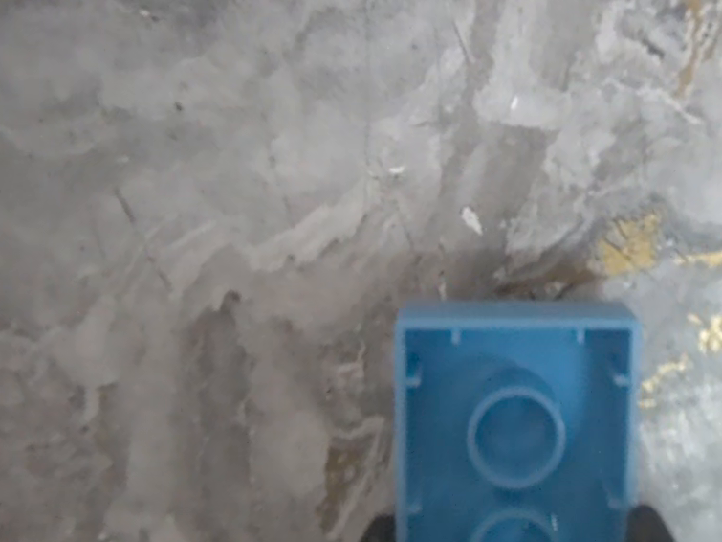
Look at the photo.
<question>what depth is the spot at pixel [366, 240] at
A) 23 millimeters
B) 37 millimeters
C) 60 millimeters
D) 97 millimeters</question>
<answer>D</answer>
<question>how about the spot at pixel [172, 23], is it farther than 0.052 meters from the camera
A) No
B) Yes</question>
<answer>B</answer>
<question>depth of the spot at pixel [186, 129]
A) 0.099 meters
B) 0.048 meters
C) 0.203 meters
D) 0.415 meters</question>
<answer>A</answer>
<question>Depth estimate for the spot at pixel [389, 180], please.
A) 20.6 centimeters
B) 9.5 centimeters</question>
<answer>B</answer>
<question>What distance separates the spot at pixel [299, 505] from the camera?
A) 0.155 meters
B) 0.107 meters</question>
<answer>B</answer>
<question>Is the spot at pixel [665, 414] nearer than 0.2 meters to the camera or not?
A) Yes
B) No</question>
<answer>A</answer>
